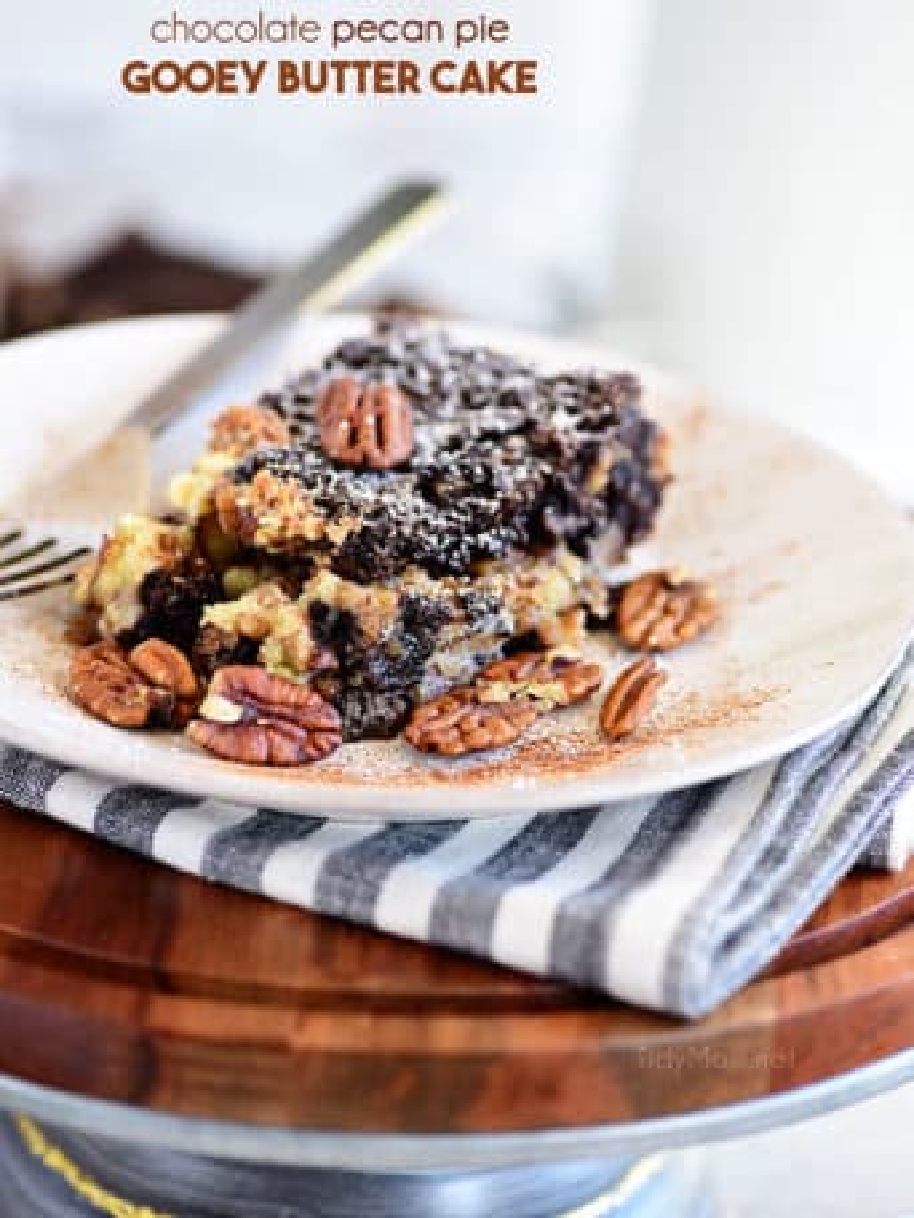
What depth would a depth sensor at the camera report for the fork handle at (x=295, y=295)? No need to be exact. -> 669 mm
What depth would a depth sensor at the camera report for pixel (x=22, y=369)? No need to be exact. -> 634 mm
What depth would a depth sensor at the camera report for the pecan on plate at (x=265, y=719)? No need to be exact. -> 517 mm
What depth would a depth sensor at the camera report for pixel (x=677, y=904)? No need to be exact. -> 478 mm
